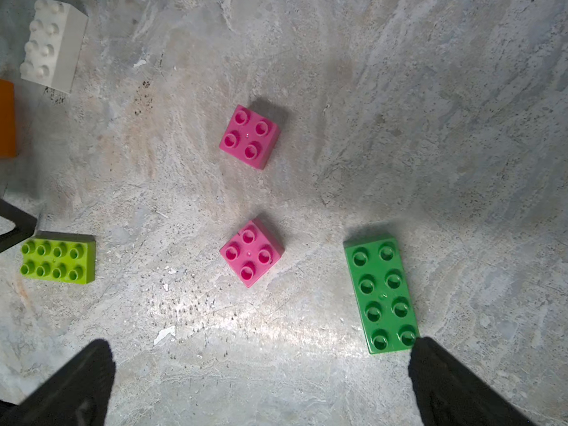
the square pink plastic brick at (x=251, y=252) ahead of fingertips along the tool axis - 0.100 m
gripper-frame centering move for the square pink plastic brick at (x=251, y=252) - 0.005 m left; 0.041 m down
